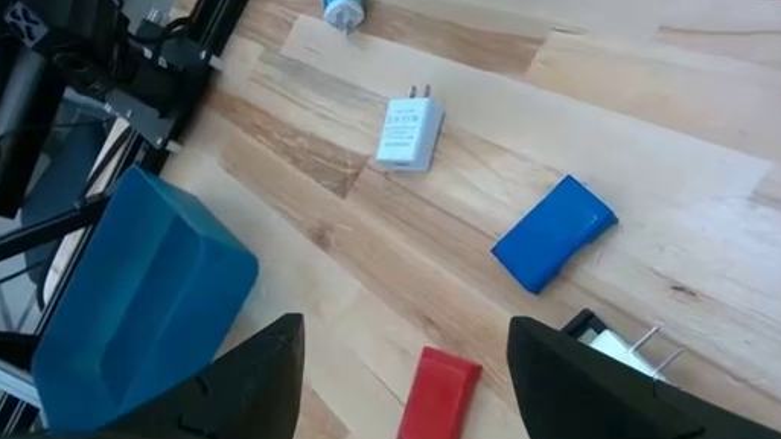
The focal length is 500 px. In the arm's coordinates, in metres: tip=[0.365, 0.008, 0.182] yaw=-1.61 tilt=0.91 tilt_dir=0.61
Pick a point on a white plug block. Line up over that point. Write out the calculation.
White plug block: pixel (413, 121)
Where the gripper would land: (614, 381)
Error right in the picture ≈ -0.098 m
Error up in the picture ≈ 0.179 m
Picture right, in the arm's axes = (cos(yaw), sin(yaw)) = (cos(-1.61), sin(-1.61)) = (-0.039, -0.999)
Picture up, in the arm's axes = (-sin(yaw), cos(yaw)) = (0.999, -0.039)
Move = error right × picture right + error up × picture up = -0.098 × (-0.039, -0.999) + 0.179 × (0.999, -0.039) = (0.183, 0.091) m
Target = tip + move = (0.365, 0.008) + (0.183, 0.091) = (0.548, 0.099) m
Length of the move = √(0.183² + 0.091²) = 0.204 m
Already lined up (within 0.02 m)? 0.204 ≥ 0.02, so no
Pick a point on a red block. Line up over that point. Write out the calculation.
Red block: pixel (446, 377)
Where the gripper would land: (614, 381)
Error right in the picture ≈ -0.087 m
Error up in the picture ≈ 0.005 m
Picture right, in the arm's axes = (cos(yaw), sin(yaw)) = (cos(-1.61), sin(-1.61)) = (-0.039, -0.999)
Picture up, in the arm's axes = (-sin(yaw), cos(yaw)) = (0.999, -0.039)
Move = error right × picture right + error up × picture up = -0.087 × (-0.039, -0.999) + 0.005 × (0.999, -0.039) = (0.008, 0.087) m
Target = tip + move = (0.365, 0.008) + (0.008, 0.087) = (0.373, 0.095) m
Length of the move = √(0.008² + 0.087²) = 0.087 m
Already lined up (within 0.02 m)? 0.087 ≥ 0.02, so no
